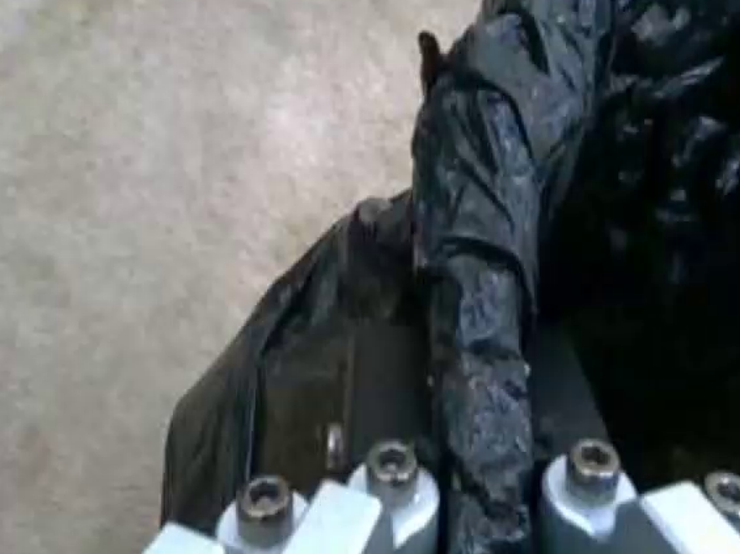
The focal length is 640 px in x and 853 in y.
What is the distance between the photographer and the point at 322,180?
56.7 centimetres

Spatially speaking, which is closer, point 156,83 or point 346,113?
point 156,83

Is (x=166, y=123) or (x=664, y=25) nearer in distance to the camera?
(x=664, y=25)

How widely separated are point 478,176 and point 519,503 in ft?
0.14

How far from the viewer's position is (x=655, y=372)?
0.21 meters

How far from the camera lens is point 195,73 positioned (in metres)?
0.56

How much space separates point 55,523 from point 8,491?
0.091 feet

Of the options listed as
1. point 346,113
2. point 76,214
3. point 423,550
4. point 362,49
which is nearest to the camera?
point 423,550

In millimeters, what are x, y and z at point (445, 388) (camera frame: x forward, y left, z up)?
(93, -11, -12)

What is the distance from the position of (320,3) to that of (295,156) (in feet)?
0.61

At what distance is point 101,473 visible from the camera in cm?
37.4

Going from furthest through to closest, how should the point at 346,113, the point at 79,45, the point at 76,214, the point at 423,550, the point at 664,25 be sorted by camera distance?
1. the point at 346,113
2. the point at 79,45
3. the point at 76,214
4. the point at 664,25
5. the point at 423,550

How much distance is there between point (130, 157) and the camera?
0.49 metres

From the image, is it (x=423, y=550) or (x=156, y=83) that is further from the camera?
(x=156, y=83)

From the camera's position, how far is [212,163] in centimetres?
52.1

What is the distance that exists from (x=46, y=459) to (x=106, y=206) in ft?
0.49

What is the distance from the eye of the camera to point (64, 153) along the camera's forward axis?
46.6 cm

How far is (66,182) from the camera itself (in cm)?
45.5

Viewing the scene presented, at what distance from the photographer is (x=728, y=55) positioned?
165mm

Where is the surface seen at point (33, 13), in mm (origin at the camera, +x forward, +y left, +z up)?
(513, 261, 153)

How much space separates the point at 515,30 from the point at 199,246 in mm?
384

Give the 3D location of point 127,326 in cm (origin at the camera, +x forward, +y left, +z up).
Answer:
(42.4, 15.8, -2.5)

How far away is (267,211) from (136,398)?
165 mm
